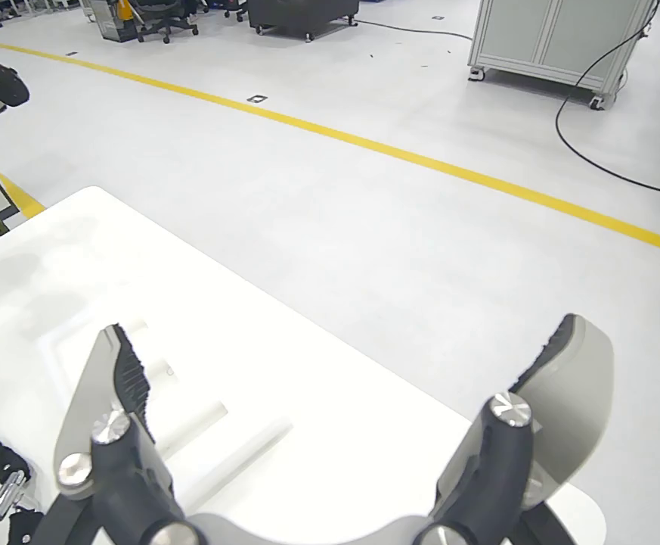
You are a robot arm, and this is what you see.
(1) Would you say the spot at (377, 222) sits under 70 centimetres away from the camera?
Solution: no
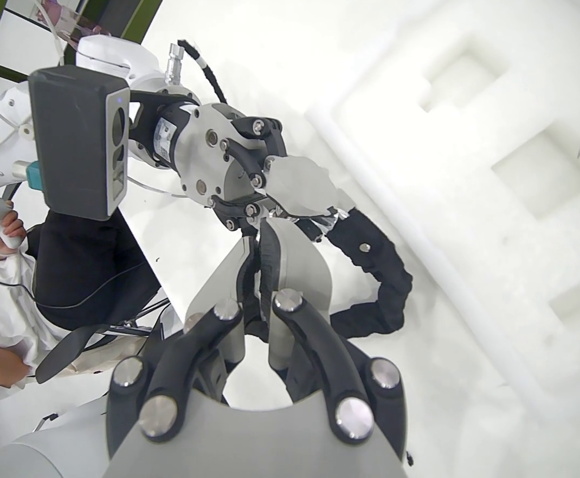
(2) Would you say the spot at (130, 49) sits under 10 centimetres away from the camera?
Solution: no
